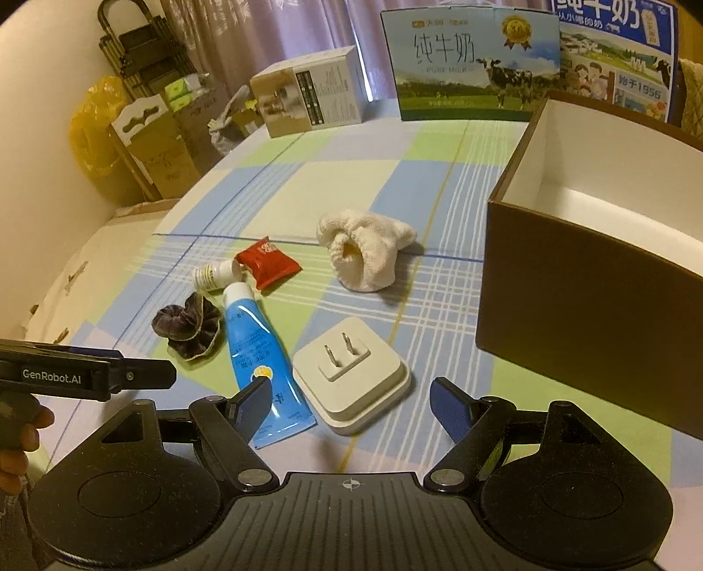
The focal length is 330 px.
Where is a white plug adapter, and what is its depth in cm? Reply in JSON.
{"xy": [350, 373], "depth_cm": 19.5}
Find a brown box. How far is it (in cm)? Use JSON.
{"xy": [592, 292], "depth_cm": 12.3}
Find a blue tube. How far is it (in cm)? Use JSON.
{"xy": [257, 353], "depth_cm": 24.1}
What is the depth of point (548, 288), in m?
0.141
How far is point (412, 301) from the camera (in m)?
0.259
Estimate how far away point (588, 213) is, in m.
0.272
